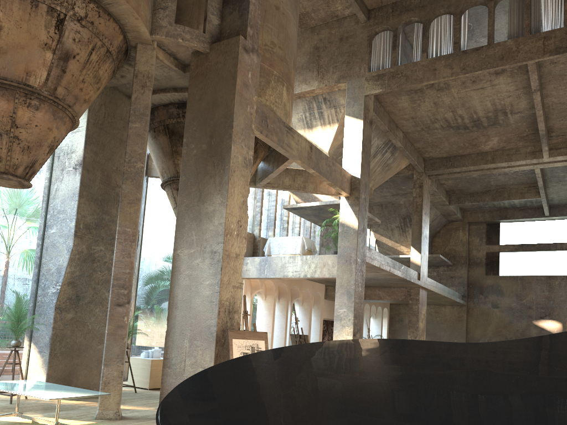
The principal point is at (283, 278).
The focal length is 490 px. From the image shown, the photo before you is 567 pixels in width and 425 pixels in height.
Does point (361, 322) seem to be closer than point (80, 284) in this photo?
No

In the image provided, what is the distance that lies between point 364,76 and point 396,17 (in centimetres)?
185

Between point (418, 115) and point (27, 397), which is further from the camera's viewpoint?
point (418, 115)

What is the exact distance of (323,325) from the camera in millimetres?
22431

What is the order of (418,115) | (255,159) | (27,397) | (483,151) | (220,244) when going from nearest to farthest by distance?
(220,244) < (27,397) < (255,159) < (418,115) < (483,151)

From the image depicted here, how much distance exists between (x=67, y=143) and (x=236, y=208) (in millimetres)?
4404

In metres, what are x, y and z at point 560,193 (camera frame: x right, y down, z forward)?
(13.80, -4.20, 24.23)

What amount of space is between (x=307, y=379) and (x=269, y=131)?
992cm

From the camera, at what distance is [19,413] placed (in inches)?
281

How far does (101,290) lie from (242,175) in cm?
423

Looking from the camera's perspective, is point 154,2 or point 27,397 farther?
point 27,397

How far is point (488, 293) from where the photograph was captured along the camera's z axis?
27777mm

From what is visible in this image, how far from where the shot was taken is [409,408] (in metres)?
1.03

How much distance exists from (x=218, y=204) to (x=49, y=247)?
163 inches

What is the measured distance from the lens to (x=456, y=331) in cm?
2809

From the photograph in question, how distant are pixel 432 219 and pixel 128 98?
20.5m

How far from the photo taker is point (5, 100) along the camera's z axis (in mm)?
7161

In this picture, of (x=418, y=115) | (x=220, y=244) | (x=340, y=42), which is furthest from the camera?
(x=418, y=115)

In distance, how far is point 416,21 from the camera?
46.8 ft

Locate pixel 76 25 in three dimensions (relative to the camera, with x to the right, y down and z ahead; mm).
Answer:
(-3111, -3799, 7299)

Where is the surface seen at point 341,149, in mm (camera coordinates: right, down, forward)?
(2057, -4549, 17131)

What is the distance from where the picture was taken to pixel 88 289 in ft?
32.7

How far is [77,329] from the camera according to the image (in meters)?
9.89
